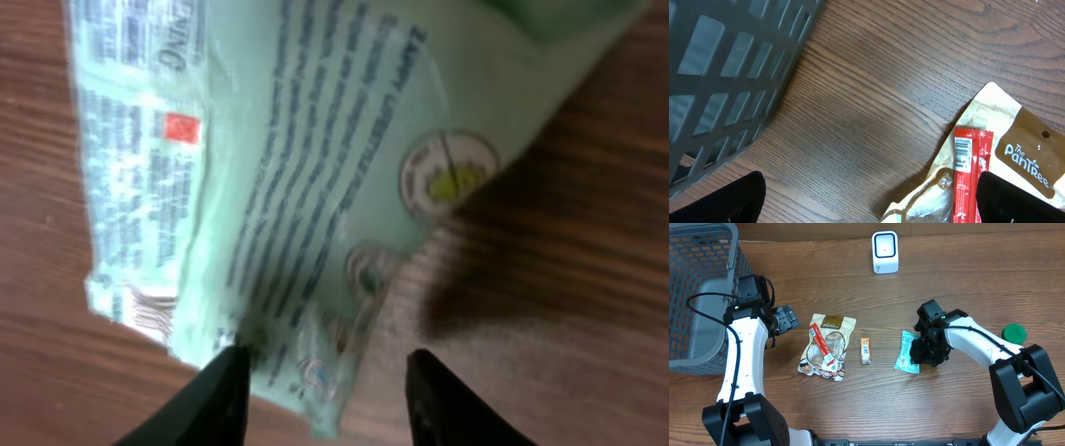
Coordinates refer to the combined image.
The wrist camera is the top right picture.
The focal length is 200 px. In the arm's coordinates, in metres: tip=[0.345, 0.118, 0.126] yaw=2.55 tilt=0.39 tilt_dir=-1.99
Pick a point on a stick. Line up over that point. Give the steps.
Stick: pixel (966, 167)
Spot straight below the gripper: (875, 134)
Error right in the image ≈ 0.091 m
Error up in the image ≈ -0.026 m
Image right, in the arm's axes = (cos(yaw), sin(yaw)) = (cos(2.55), sin(2.55)) = (-0.830, 0.558)
Image up, in the arm's axes = (-sin(yaw), cos(yaw)) = (-0.558, -0.830)
Move = error right × image right + error up × image up = 0.091 × (-0.830, 0.558) + (-0.026) × (-0.558, -0.830) = (-0.061, 0.072) m
Goal = tip + move = (0.345, 0.118) + (-0.061, 0.072) = (0.284, 0.190) m
Length of the move = √((-0.061)² + 0.072²) = 0.094 m
Already lined up (within 0.02 m)? 0.094 ≥ 0.02, so no
